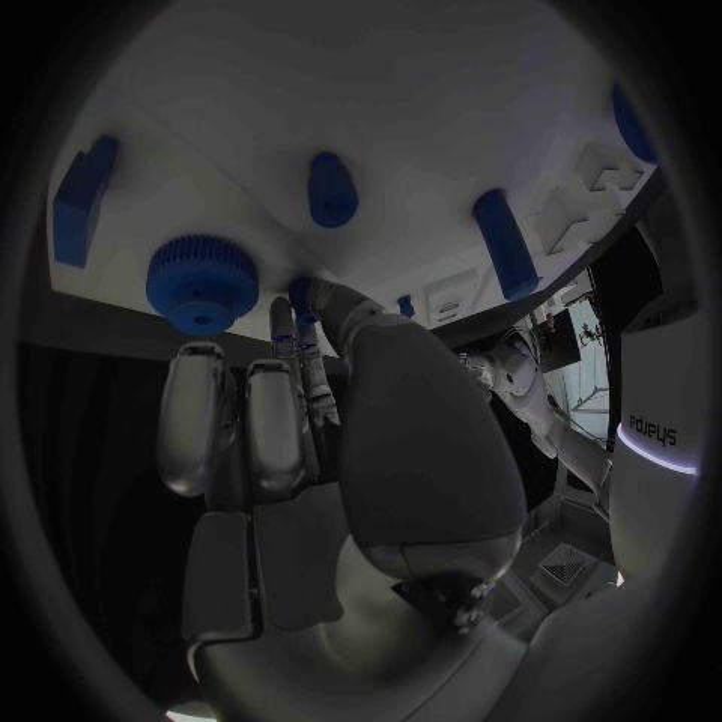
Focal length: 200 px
What's the distance between the blue gear seen at (200, 280) and pixel (504, 259)? Reply in plain English.
0.136 meters or so.
Quick one: depth of pixel (224, 273)? Reply in plain English.
Somewhere near 0.081 meters.
please estimate depth for the blue gear seen at (200, 280)
Reply in plain English.
I'd say 0.077 meters.
